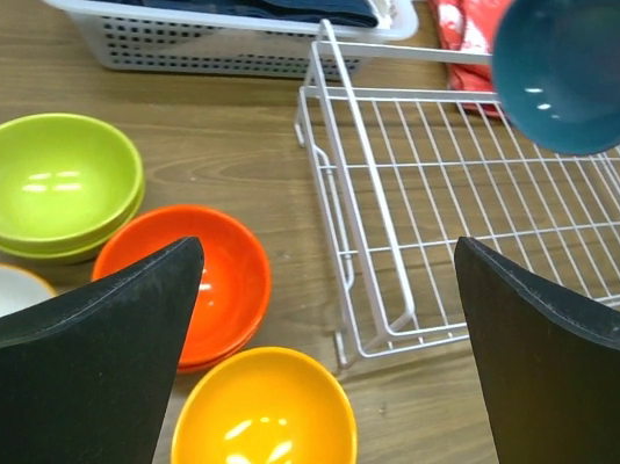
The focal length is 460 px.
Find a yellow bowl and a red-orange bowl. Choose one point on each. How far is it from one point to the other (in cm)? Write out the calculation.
Yellow bowl: pixel (269, 406), depth ≈ 30.9 cm
Red-orange bowl: pixel (233, 296), depth ≈ 32.8 cm
Gap across the image ≈ 7.7 cm
Depth gap = 32.8 − 30.9 = 1.9 cm
Straight-line distance = √(gap across the image² + depth gap²) = √(7.7² + 1.9²) = 7.9 cm
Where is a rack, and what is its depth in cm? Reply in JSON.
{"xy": [535, 208], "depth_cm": 52.6}
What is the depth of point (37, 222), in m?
0.32
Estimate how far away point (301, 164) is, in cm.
46.0
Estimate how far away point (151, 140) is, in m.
0.42
